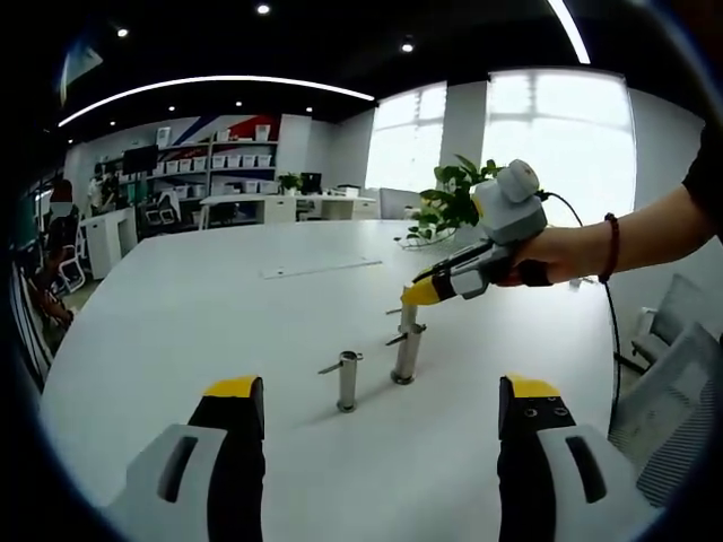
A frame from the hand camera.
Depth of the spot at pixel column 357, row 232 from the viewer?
About 95.7 cm.
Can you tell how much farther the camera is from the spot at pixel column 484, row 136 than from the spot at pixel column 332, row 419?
About 216.9 cm.
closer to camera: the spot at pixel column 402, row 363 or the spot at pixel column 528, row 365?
The spot at pixel column 402, row 363.
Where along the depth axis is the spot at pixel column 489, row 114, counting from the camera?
About 223.0 cm.
